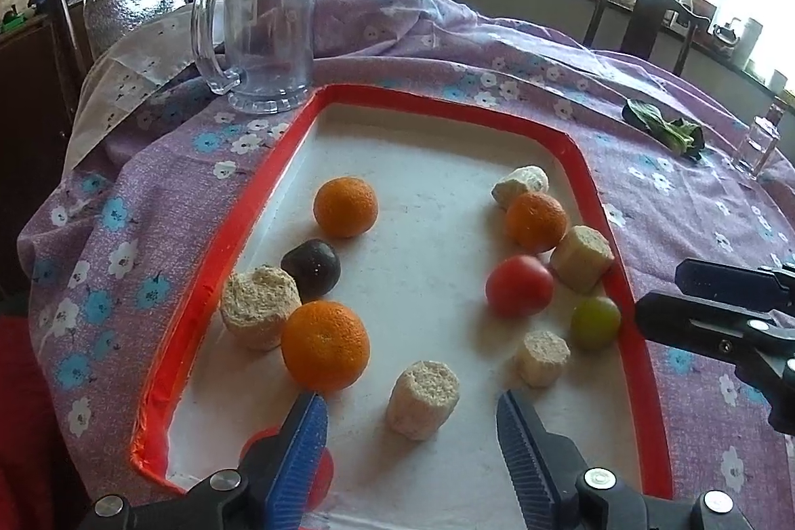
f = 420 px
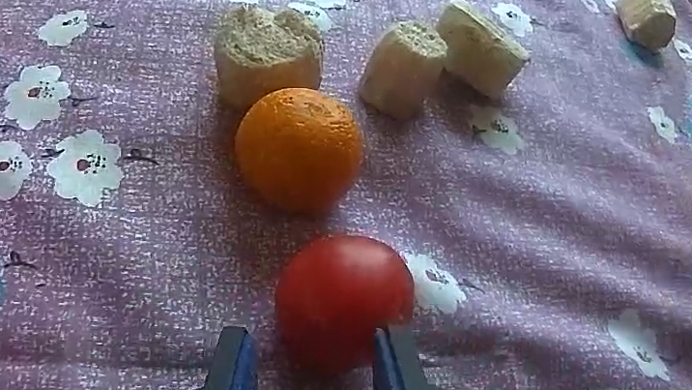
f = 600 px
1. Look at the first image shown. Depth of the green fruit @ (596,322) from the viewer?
195 mm, roughly.
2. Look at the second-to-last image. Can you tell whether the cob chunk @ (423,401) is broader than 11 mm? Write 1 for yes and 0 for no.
1
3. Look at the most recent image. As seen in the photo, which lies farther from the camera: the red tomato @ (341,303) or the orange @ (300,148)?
Probably the orange.
